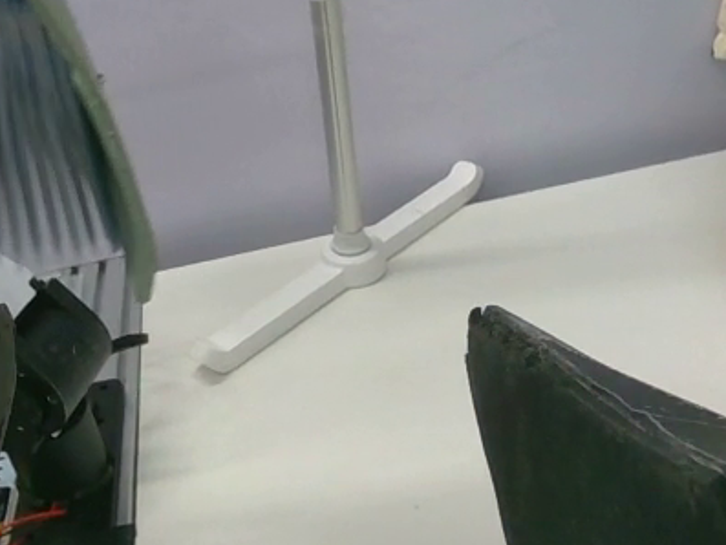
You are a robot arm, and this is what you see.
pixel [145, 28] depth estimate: 697 millimeters
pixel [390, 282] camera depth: 717 millimeters
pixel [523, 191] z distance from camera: 874 millimeters
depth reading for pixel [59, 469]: 503 millimeters
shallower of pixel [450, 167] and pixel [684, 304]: pixel [684, 304]
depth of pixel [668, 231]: 739 millimeters
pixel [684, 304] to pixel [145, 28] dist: 510 millimeters
